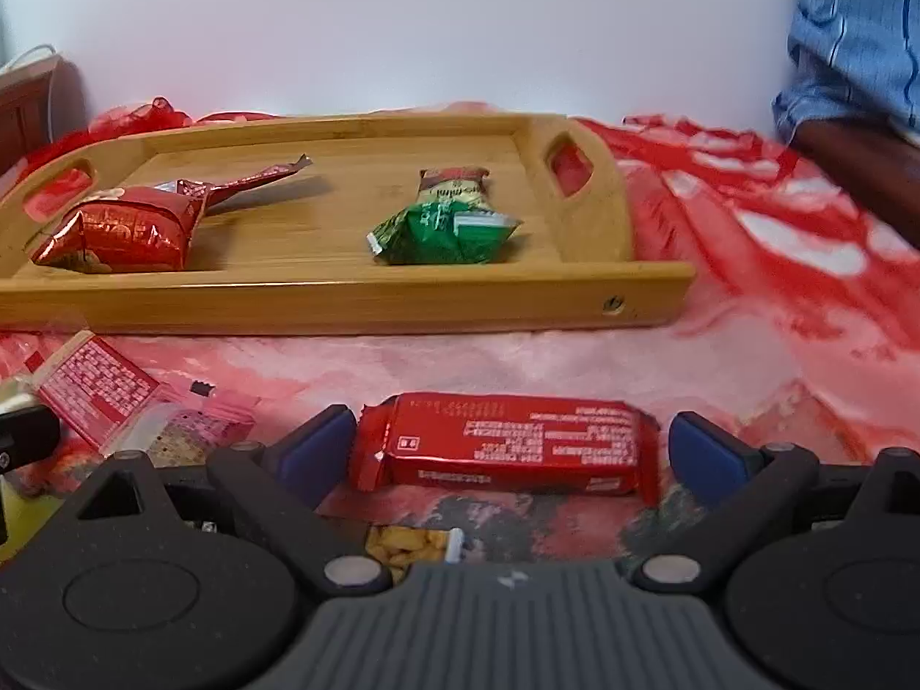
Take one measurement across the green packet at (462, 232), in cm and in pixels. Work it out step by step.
Actual span ≈ 6.2 cm
Endpoints: (370, 232), (512, 232)
Apparent span = 512 - 370 = 142 px
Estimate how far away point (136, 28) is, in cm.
52.6
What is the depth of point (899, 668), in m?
0.033
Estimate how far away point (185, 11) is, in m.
0.525
